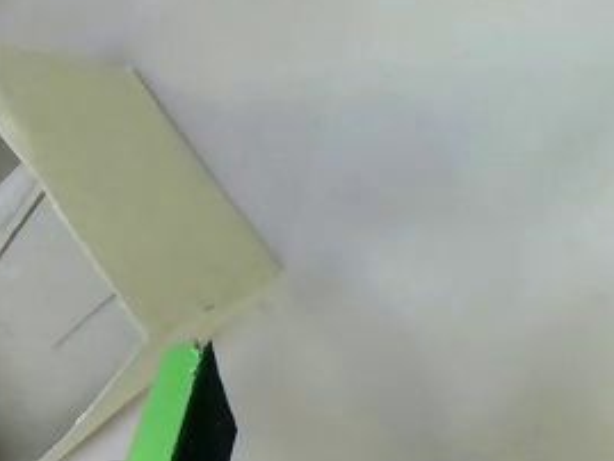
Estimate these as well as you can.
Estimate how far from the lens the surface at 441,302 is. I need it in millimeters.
237 millimeters.
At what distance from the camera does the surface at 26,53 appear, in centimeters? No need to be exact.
19 centimeters.
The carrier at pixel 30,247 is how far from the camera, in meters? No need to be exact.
0.27 meters.
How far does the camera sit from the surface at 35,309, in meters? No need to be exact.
0.27 meters.
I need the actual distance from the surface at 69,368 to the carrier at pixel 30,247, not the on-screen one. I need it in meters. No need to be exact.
0.04 meters.
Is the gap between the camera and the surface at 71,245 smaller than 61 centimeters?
Yes.
